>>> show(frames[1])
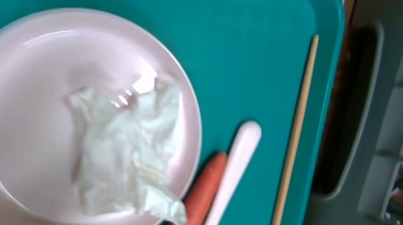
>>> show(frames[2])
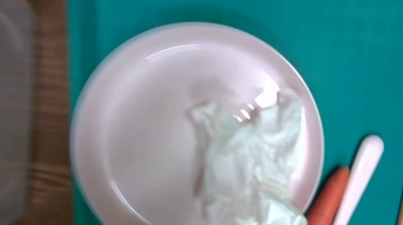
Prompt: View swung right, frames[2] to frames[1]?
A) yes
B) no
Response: A) yes

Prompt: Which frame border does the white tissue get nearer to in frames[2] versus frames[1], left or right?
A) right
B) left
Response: A) right

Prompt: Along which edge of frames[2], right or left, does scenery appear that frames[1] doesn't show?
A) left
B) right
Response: A) left

